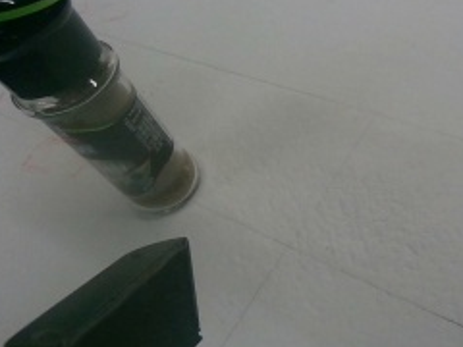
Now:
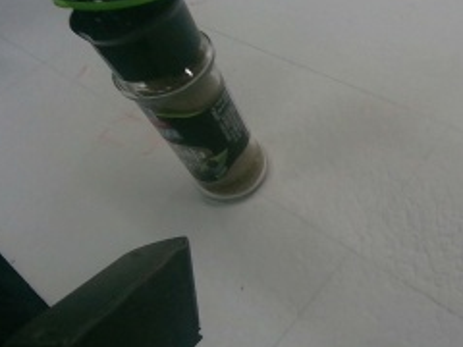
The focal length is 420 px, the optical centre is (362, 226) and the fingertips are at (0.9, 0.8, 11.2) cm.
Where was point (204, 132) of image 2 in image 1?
[120, 144]
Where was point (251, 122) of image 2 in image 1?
[177, 131]
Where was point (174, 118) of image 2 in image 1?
[85, 133]
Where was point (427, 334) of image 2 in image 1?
[368, 318]
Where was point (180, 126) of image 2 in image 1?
[93, 140]
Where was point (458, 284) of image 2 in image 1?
[394, 266]
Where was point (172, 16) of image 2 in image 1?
[62, 26]
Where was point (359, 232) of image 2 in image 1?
[295, 227]
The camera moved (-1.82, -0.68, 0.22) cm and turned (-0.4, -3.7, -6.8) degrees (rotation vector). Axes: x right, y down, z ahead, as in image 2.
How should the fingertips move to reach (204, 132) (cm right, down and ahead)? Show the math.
Same point in image 1: (120, 144)
Lens distortion: small
Corrected for the turn = (120, 144) rotated by (0.4, 3.7, 6.8) degrees = (166, 118)
Disparity in x = 166 − 204 = -38 px
Pixels from centre = 166 − 362 = -196 px
Depth = (focal length × move right − pixels from centre × move ahead) ÷ disparity = (420 × (-1.82) − (-196) × 0.22) ÷ (-38) = (-764.4 − (-43.12)) ÷ (-38) = -721.28 ÷ (-38) = 19.0 cm
Right of the camera = (x − centre x) × depth ÷ focal length = (204 − 362) × 19.0 ÷ 420 = -7.1 cm
Down from the camera = (y − centre y) × depth ÷ focal length = (132 − 226) × 19.0 ÷ 420 = -4.3 cm
From the fingertips = (right, down, depth) − fingertips = (-7.1, -4.3, 19.0) − (0.9, 0.8, 11.2) = (-8.0, -5.1, 7.8) cm
Between the fingers? no
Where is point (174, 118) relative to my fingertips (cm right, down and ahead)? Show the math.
Same point in image 1: (85, 133)
Lens distortion: small
Corrected for the turn = (85, 133) rotated by (0.4, 3.7, 6.8) degrees = (134, 104)
Disparity in x = 134 − 174 = -40 px
Pixels from centre = 134 − 362 = -228 px
Depth = (focal length × move right − pixels from centre × move ahead) ÷ disparity = (420 × (-1.82) − (-228) × 0.22) ÷ (-40) = (-764.4 − (-50.16)) ÷ (-40) = -714.24 ÷ (-40) = 17.9 cm
Right of the camera = (x − centre x) × depth ÷ focal length = (174 − 362) × 17.9 ÷ 420 = -8.0 cm
Down from the camera = (y − centre y) × depth ÷ focal length = (118 − 226) × 17.9 ÷ 420 = -4.6 cm
From the fingertips = (right, down, depth) − fingertips = (-8.0, -4.6, 17.9) − (0.9, 0.8, 11.2) = (-8.9, -5.4, 6.7) cm
Between the fingers? no
